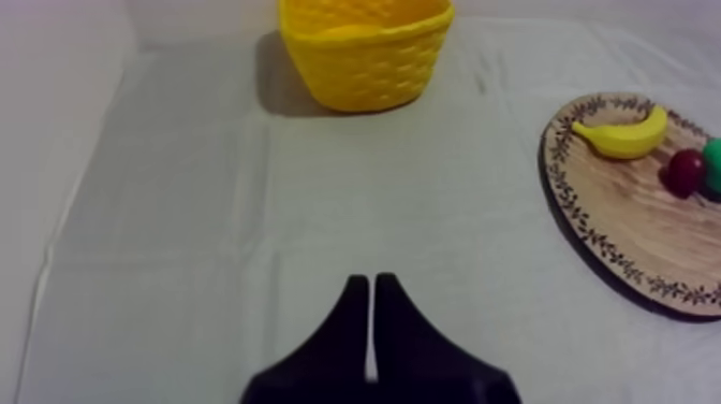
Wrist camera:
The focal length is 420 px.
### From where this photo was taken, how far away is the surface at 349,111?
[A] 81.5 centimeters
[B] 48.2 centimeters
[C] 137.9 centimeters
B

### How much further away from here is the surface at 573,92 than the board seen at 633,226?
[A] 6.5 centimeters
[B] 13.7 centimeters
B

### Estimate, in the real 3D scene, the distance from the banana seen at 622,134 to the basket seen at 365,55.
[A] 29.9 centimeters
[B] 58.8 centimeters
A

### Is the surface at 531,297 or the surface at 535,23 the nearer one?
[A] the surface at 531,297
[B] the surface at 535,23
A

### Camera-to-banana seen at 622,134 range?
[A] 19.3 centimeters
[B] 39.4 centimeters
B

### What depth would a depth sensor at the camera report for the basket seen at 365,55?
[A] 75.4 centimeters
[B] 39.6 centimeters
B

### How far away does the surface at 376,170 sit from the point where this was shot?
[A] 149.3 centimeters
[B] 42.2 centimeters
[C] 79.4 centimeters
B

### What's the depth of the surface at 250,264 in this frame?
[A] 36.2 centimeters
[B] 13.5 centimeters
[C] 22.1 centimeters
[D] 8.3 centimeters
A

